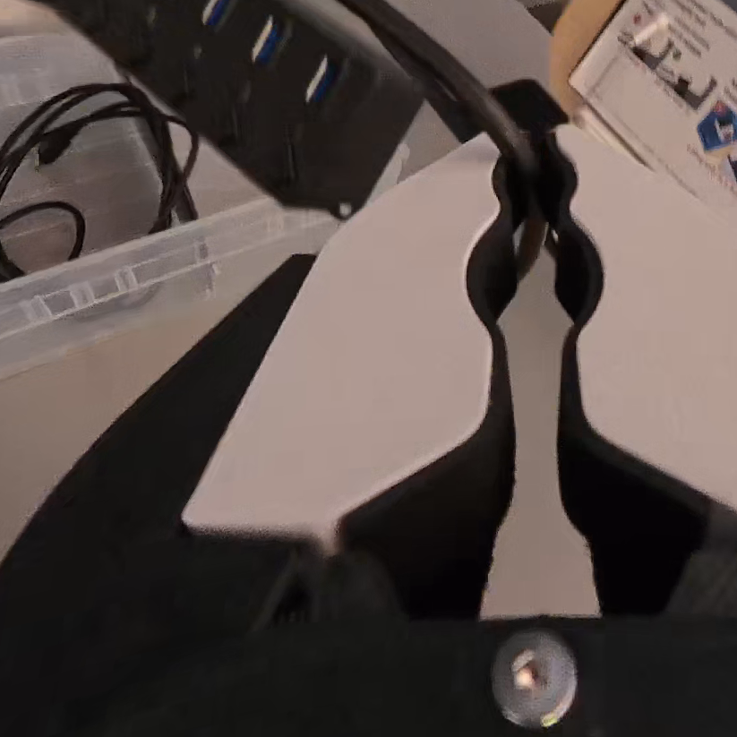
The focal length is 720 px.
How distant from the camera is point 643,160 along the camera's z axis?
43.2cm

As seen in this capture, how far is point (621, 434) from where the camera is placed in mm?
72

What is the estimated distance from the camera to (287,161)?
0.209m

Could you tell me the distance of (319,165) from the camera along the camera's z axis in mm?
205

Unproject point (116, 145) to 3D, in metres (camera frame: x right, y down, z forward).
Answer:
(-0.198, -0.188, 0.621)

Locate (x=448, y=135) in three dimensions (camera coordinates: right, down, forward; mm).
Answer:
(71, -215, 638)

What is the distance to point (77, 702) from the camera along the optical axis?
2.64 inches

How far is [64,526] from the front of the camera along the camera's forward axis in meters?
0.078

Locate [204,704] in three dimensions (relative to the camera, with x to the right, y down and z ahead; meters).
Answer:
(-0.010, 0.021, 0.061)

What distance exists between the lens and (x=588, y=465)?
72 millimetres

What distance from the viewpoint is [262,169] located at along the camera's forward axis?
0.214m

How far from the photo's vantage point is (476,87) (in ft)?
0.372
